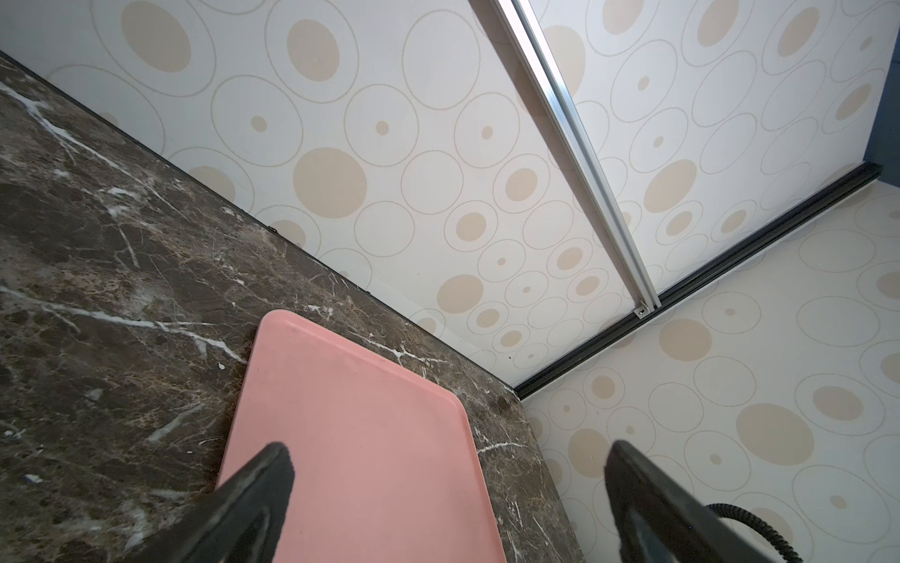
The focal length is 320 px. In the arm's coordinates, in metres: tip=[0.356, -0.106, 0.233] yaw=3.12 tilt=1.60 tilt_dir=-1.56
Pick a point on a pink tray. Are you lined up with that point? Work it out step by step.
Pink tray: pixel (389, 497)
Spot straight below the gripper: below the picture
Gap right in the picture ≈ 0.162 m
Gap up in the picture ≈ 0.162 m
Picture right, in the arm's axes = (cos(yaw), sin(yaw)) = (cos(3.12), sin(3.12)) = (-1.000, 0.022)
Picture up, in the arm's axes = (-sin(yaw), cos(yaw)) = (-0.022, -1.000)
Move = gap right × picture right + gap up × picture up = 0.162 × (-1.000, 0.022) + 0.162 × (-0.022, -1.000) = (-0.166, -0.158) m
Target = tip + move = (0.356, -0.106) + (-0.166, -0.158) = (0.190, -0.264) m
Length of the move = √((-0.166)² + (-0.158)²) = 0.229 m
Lined up (within 0.02 m)? 0.229 ≥ 0.02, so no
